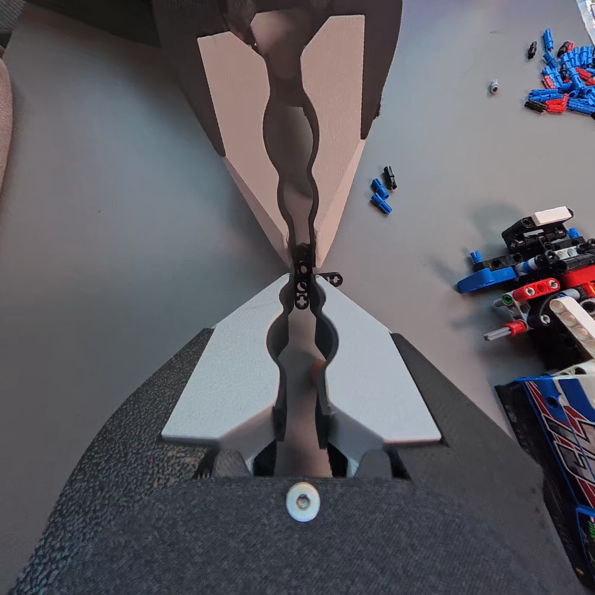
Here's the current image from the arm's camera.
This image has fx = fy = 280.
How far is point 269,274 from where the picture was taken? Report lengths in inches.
roughly 6.6 in
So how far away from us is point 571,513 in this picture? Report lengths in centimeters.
roughly 13.7 cm
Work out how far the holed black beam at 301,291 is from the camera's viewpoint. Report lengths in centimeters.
roughly 14.7 cm
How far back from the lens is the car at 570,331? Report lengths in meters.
roughly 0.139 m
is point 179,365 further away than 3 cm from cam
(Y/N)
Y
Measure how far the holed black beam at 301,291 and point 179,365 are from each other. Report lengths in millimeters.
roughly 77 mm
